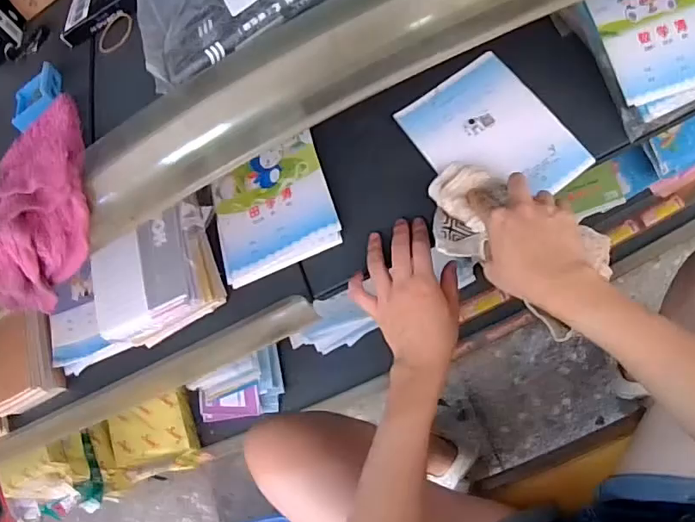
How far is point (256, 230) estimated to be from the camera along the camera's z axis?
0.607 meters

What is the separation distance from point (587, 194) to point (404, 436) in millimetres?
660

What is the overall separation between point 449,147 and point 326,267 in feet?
0.611

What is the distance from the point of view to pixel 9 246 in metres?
0.259

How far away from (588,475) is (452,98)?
493 mm

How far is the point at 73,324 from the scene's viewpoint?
2.165ft

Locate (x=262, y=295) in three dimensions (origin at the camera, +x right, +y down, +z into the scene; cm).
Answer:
(-9.7, 3.9, 59.4)

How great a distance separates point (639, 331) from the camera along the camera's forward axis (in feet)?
1.228

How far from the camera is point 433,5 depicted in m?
0.232

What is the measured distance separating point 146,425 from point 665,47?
1118 mm

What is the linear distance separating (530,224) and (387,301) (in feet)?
0.530

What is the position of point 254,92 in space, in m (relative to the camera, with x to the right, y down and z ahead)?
(-0.048, -0.082, 0.253)

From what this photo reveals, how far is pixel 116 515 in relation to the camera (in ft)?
4.003

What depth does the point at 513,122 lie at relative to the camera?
54.3cm

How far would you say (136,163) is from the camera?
26.6 centimetres

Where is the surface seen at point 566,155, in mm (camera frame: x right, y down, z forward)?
(229, -111, 516)

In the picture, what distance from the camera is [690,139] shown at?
2.688ft
